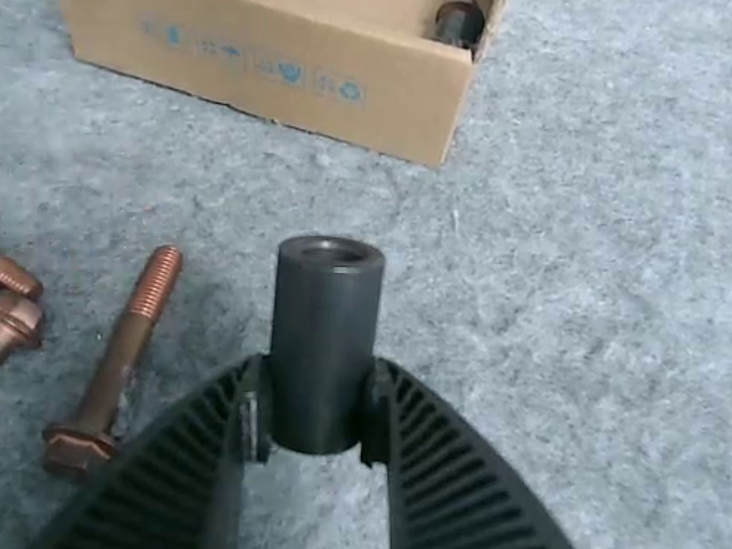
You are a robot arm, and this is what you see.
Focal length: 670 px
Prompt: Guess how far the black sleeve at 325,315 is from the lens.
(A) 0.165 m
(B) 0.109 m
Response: B

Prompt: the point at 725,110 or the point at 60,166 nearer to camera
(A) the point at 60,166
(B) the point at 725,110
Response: A

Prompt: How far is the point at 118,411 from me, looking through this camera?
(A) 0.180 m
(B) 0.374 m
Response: A

